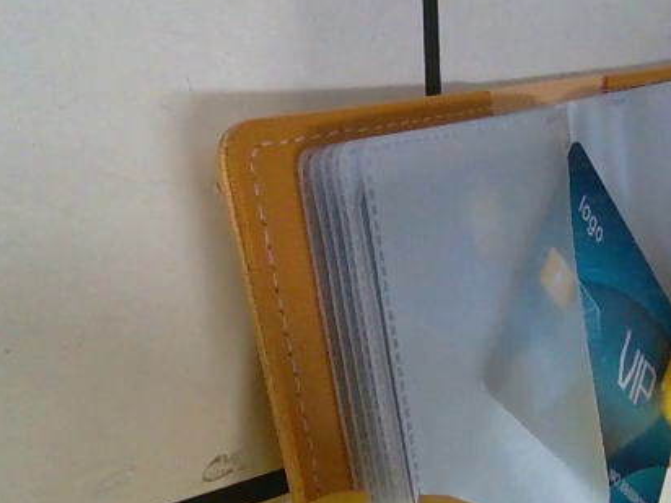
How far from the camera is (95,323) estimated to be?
7.8 centimetres

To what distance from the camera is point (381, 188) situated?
90mm

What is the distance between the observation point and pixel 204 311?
0.087 meters

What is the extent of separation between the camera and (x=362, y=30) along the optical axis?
104mm

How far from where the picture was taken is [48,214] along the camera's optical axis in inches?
2.97

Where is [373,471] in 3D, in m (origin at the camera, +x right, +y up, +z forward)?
(0.006, -0.032, 0.091)

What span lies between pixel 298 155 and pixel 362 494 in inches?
1.86

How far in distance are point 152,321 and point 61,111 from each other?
2.7 centimetres

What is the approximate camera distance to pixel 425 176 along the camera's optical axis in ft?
0.313

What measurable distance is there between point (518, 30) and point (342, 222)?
0.227 feet

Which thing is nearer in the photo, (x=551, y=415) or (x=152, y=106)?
(x=152, y=106)

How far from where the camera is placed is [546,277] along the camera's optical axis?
0.378 feet

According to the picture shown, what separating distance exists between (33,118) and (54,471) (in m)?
0.040

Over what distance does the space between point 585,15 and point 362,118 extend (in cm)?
7.9

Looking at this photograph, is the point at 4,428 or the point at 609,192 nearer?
the point at 4,428

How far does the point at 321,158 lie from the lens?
0.087 meters

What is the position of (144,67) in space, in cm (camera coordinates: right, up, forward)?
(-2.3, 2.3, 8.2)

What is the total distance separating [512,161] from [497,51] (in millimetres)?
28

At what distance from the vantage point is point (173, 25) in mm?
85

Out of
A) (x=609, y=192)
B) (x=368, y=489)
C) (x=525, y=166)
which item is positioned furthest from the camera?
(x=609, y=192)

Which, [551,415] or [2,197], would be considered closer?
[2,197]

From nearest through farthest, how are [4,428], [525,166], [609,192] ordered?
1. [4,428]
2. [525,166]
3. [609,192]

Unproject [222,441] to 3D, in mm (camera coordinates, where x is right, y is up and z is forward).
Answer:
(-15, -26, 89)
